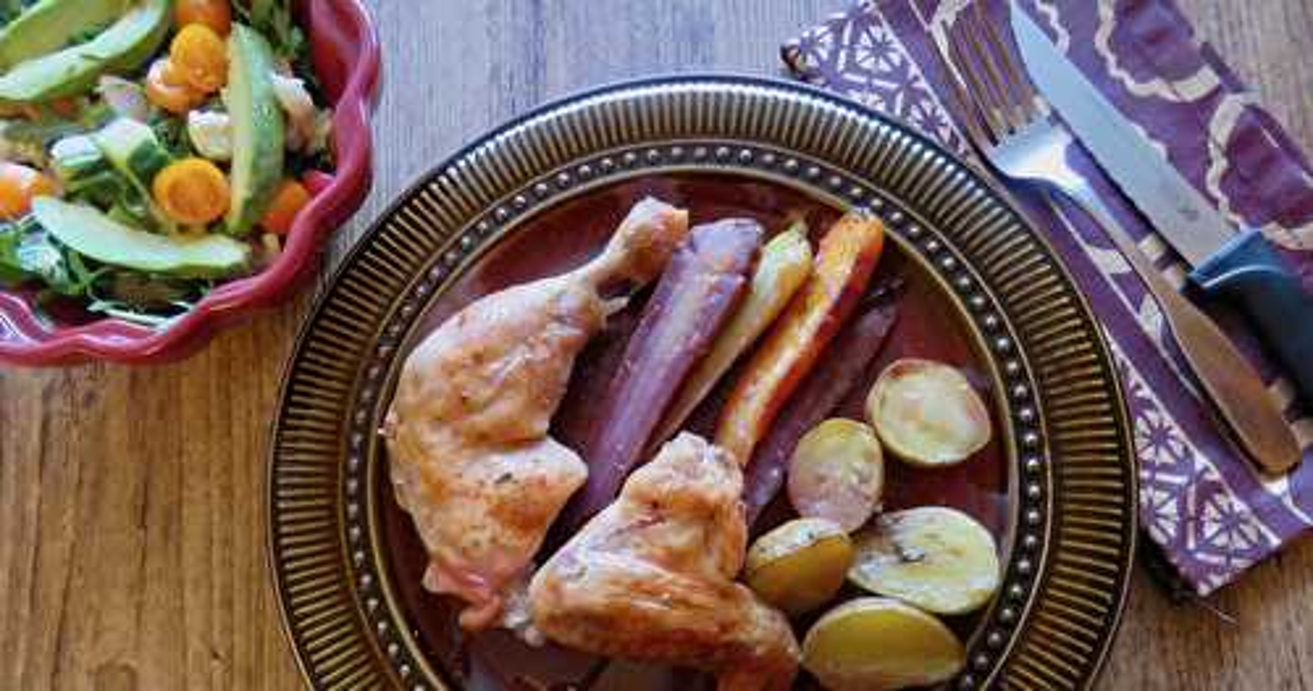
Input: Give me the range from the camera to the roasted orange carrot seen at (802,332).
Output: 78.0 centimeters
Input: Depth to the roasted vegetable seen at (665,353), please.
Output: 77.8 centimeters
Input: Quick check: how far is the roasted vegetable seen at (665,353) from the fork handle seen at (1209,356)?
Output: 18.5 centimeters
Input: Say the depth of the avocado slice seen at (140,243).
Output: 79.1 centimeters
